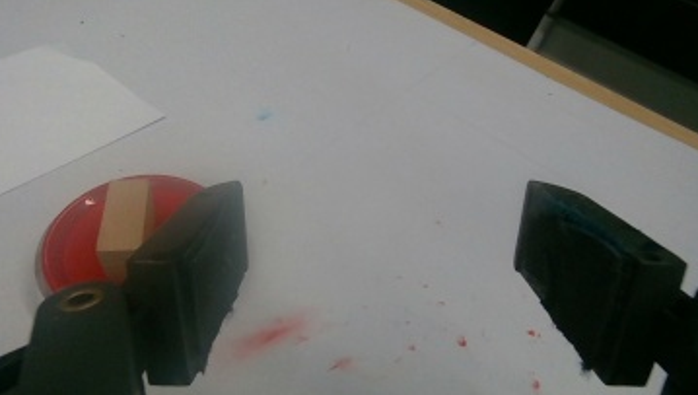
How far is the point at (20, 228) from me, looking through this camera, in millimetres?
Looks like 185 millimetres.
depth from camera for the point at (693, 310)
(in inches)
Around 2.5 inches.
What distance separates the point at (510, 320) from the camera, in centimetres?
Maybe 21.0 centimetres.
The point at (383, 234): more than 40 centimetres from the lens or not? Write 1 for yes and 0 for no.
0
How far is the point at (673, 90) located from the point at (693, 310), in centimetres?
Close to 166.4 centimetres.
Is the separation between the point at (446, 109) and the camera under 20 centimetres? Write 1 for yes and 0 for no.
0
